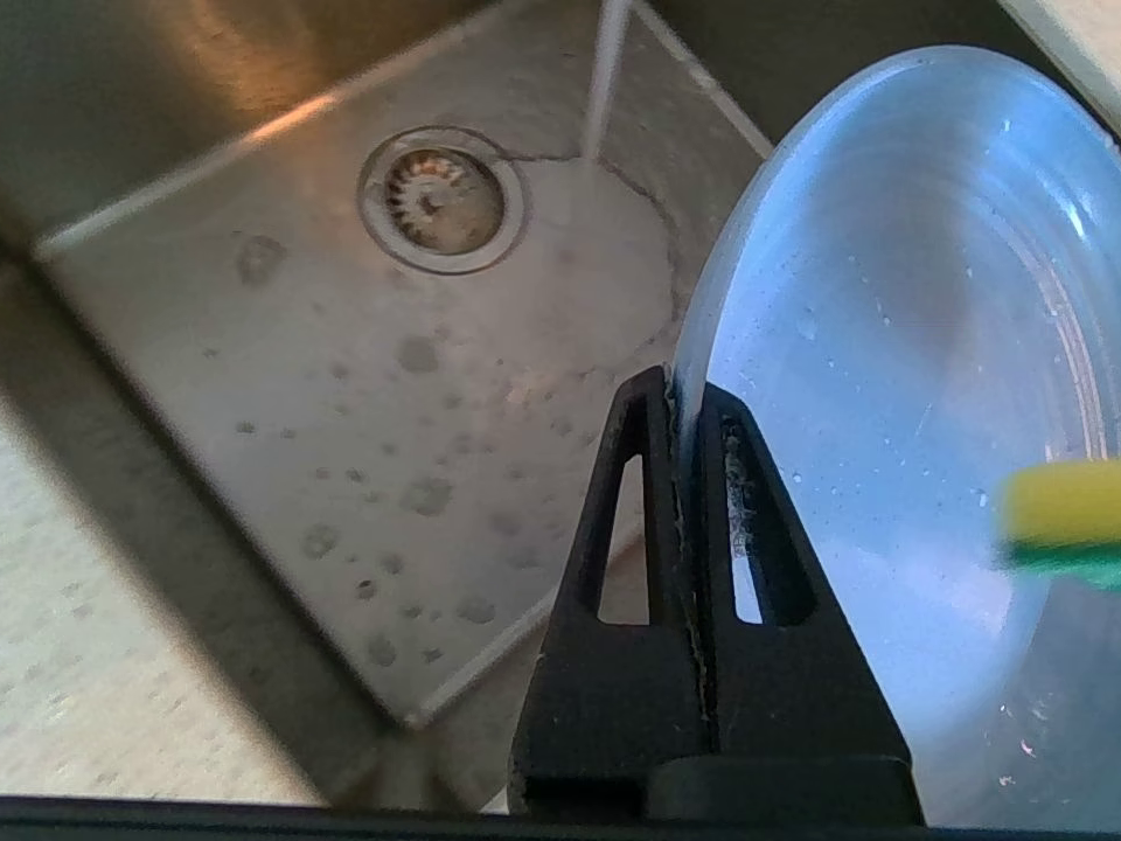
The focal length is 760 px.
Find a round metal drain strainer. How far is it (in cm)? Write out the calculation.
Location: (438, 190)
Opposite edges: (360, 200), (523, 200)
Size in the image = 523 - 360 = 163 px
True size ≈ 11.3 cm
Distance = focal length * true size / size in the image = 760 * 11.3 / 163 = 52.7 cm
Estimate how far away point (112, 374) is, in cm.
43.9
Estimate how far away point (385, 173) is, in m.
0.52
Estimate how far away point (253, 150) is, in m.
0.50
